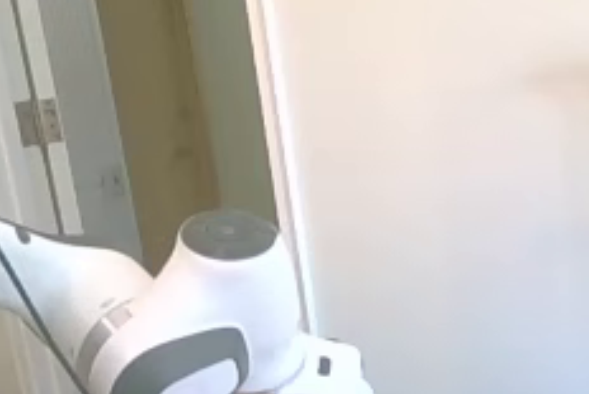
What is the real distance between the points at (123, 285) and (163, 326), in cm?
6.0
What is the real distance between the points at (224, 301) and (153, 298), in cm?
4.9
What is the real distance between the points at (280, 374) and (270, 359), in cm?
1.9
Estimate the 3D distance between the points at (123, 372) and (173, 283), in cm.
7.1
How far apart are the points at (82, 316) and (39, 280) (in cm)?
4.9
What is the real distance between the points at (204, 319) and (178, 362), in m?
0.037
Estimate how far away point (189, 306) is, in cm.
70.0
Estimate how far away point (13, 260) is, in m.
0.709
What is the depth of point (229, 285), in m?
0.705
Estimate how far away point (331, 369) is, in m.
0.819
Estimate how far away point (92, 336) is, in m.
0.704
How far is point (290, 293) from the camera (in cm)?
75.1
